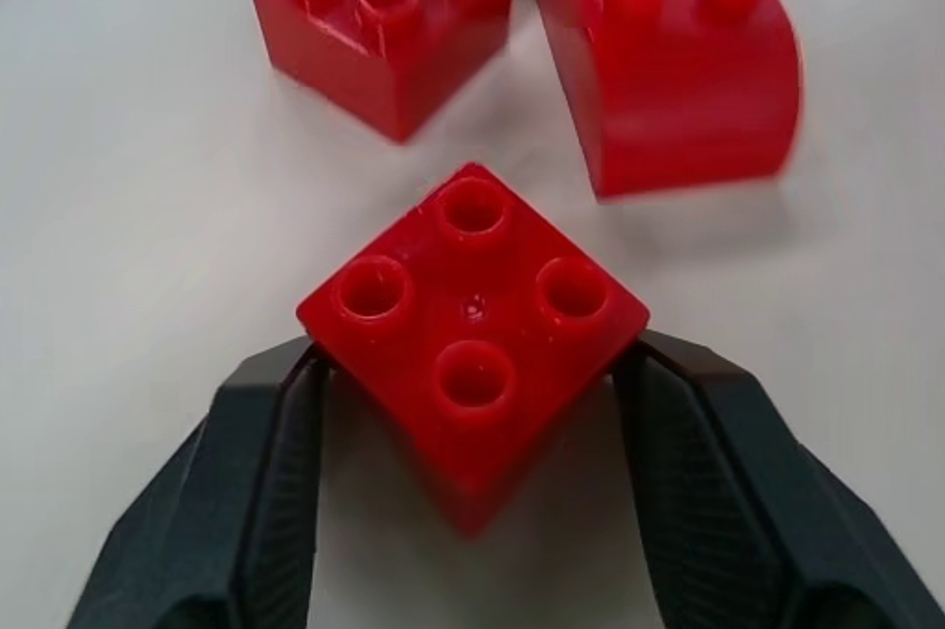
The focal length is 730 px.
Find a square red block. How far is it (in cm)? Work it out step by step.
Position in the image: (670, 30)
Edges: (556, 68), (779, 1)
Size in pixels = sqrt((779 - 556)**2 + (68 - 1)**2) = 233 px
True size ~ 3.7 cm
Depth = focal length * true size / size in pixels = 730 * 3.7 / 233 = 11.6 cm
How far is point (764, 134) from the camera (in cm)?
11.2
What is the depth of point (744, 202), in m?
0.120
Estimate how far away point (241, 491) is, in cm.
6.4
